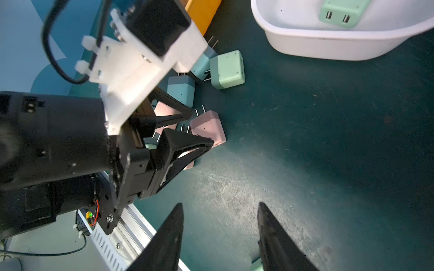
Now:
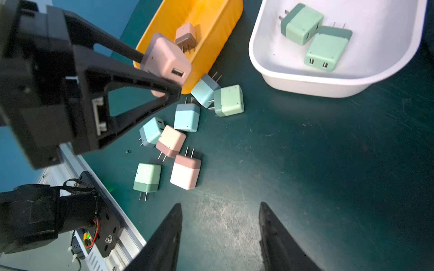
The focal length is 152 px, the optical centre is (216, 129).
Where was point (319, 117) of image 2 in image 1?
[333, 85]
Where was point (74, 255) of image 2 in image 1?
[80, 232]
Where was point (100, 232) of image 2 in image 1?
[101, 211]
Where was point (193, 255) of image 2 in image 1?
[193, 233]
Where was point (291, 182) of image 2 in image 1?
[297, 160]
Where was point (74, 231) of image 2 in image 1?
[77, 210]
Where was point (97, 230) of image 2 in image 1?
[98, 209]
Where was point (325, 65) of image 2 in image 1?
[347, 19]
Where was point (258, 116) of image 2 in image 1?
[262, 87]
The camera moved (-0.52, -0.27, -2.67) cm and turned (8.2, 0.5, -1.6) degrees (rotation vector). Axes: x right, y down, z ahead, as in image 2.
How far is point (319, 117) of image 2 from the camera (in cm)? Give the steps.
Same point in image 1: (333, 85)
Lens distortion: small
With the camera's turn undone = (333, 85) rotated by (-8.2, -0.5, 1.6) degrees = (328, 111)
Parallax in x = 328 − 319 = 9 px, too small to triangulate
Estimated depth ≈ 21.6 cm
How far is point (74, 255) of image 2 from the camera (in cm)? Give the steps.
Same point in image 1: (80, 232)
Lens distortion: small, but non-square pixels can throw off triangulation
Estimated depth ≈ 33.4 cm
